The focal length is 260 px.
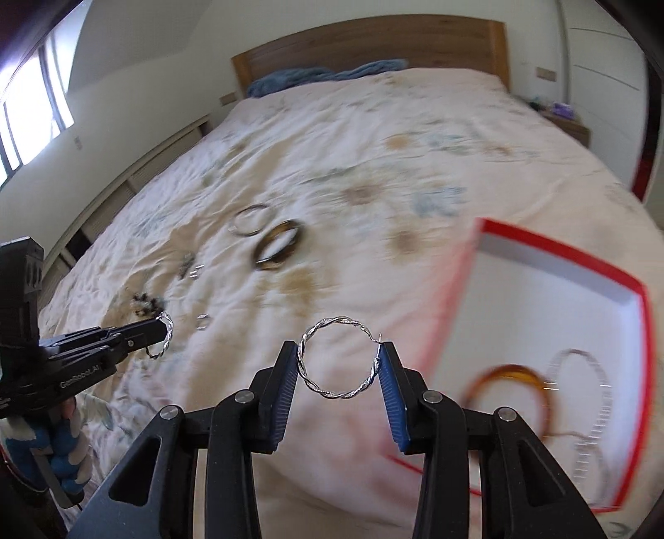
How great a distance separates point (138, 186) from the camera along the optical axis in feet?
4.028

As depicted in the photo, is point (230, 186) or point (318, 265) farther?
point (230, 186)

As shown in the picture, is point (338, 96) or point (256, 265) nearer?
point (256, 265)

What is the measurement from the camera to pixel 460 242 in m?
0.230

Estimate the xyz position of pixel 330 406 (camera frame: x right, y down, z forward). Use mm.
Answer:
(-5, 90, 170)

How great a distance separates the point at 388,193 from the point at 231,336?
24.9 centimetres

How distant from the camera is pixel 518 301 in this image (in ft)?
0.594

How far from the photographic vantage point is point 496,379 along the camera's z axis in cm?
15.0

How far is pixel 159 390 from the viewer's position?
0.198 meters

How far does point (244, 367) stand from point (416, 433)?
0.613 ft

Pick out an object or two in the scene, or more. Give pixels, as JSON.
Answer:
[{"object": "pale beaded bracelet", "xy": [598, 382]}, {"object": "amber bangle", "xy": [508, 373]}]

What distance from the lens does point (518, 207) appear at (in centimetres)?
23.9

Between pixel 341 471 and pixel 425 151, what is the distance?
0.452 metres

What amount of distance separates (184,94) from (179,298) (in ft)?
6.869

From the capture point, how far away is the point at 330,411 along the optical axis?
0.168 metres

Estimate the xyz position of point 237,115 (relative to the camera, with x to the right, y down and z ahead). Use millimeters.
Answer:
(-574, -958, 1153)

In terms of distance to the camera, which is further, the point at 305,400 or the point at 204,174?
the point at 204,174

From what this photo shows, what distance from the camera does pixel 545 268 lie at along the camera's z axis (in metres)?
0.185
